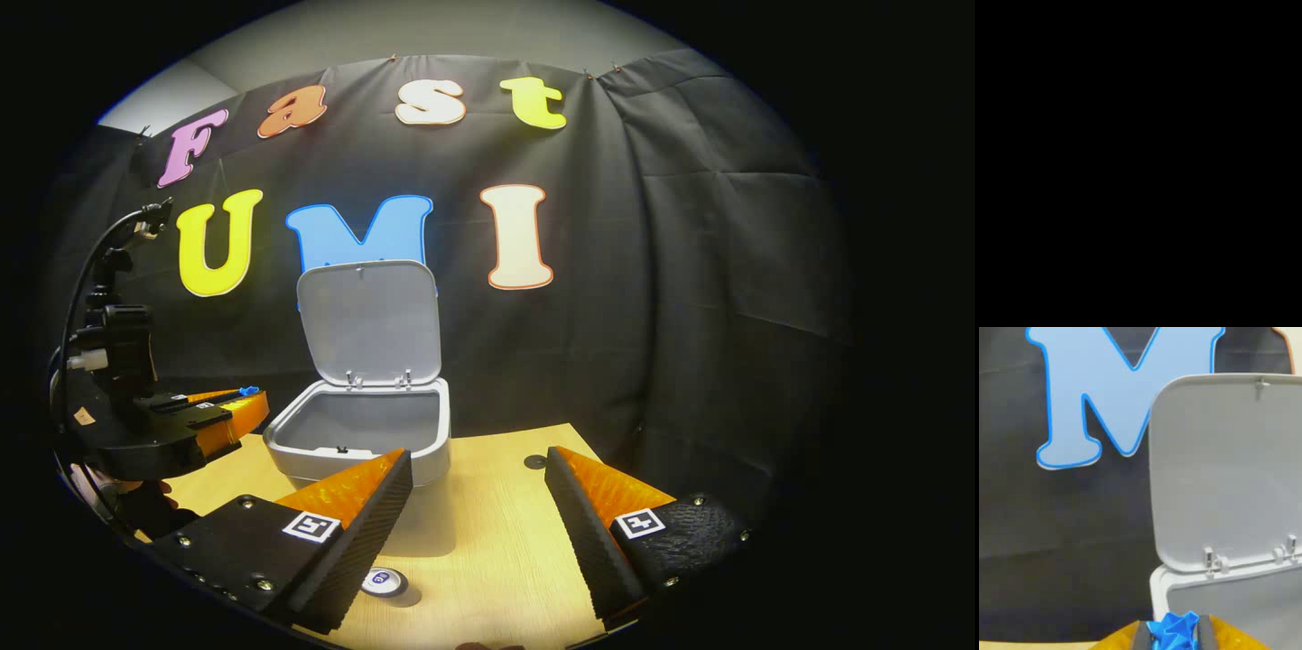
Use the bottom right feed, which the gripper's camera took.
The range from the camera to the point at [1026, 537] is 58.5cm.
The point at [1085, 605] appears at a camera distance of 62.7cm.
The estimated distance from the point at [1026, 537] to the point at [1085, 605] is 20.0cm.
